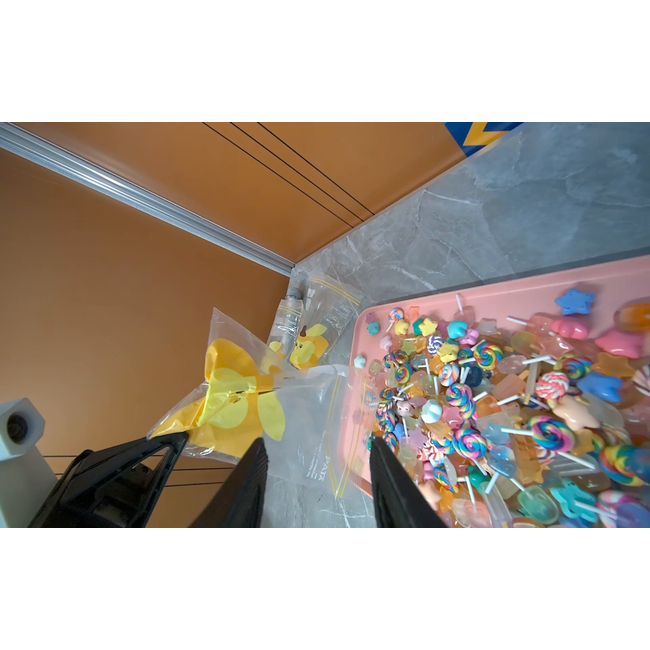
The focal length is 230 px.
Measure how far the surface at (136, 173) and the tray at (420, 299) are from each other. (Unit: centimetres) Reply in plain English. As the crow flies, the surface at (136, 173) to the tray at (420, 299) is 70.4 centimetres.
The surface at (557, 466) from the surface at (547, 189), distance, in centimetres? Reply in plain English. The 3D distance between the surface at (557, 466) and the surface at (547, 189) comes to 26.6 centimetres.
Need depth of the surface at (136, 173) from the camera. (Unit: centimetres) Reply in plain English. The distance from the camera to the surface at (136, 173) is 55.6 centimetres.
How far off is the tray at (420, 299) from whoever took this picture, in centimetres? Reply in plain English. The photo places the tray at (420, 299) at a depth of 33.9 centimetres.
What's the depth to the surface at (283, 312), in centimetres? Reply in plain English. The surface at (283, 312) sits 55.6 centimetres from the camera.
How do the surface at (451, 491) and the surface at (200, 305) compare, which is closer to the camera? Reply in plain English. Checking the surface at (451, 491) against the surface at (200, 305), the one with less depth is the surface at (451, 491).
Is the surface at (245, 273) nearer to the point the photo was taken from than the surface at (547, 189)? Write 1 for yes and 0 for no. 0
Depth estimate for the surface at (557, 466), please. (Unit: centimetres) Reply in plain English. The camera is separated from the surface at (557, 466) by 17.8 centimetres.
